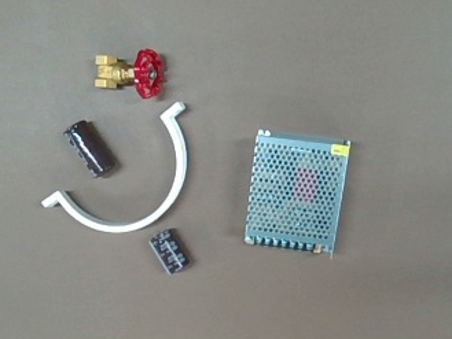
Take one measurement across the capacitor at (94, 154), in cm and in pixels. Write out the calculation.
Real size ~ 6.3 cm
Opposite edges: (74, 124), (106, 172)
Size in pixels = sqrt((106 - 74)**2 + (172 - 124)**2) = 58 px
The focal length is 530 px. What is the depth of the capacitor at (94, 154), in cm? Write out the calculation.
Depth = focal length * real size / size in pixels = 530 * 6.3 / 58 = 57.6 cm
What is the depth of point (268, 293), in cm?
63.6
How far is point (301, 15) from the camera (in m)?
0.569
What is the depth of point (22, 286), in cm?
66.0
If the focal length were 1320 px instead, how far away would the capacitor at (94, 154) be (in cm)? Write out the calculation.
Depth = focal length * real size / size in pixels = 1320 * 6.3 / 58 = 143.4 cm
